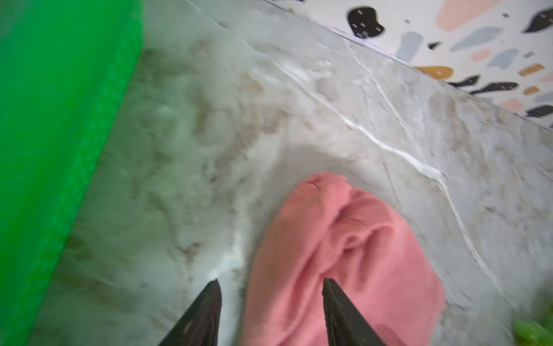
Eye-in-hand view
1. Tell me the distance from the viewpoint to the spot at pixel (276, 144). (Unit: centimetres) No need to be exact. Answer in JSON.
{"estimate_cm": 15}
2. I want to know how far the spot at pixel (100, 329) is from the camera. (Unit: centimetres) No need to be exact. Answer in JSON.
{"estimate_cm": 10}
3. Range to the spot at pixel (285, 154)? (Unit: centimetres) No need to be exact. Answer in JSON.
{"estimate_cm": 15}
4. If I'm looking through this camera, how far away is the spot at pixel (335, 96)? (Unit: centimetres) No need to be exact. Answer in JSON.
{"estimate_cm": 18}
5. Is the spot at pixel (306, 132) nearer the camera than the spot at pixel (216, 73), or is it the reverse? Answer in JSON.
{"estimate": "spot at pixel (216, 73)"}
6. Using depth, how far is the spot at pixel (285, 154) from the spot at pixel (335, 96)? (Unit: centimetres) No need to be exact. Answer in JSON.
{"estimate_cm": 8}
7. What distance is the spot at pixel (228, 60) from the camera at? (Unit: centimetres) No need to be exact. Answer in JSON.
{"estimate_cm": 14}
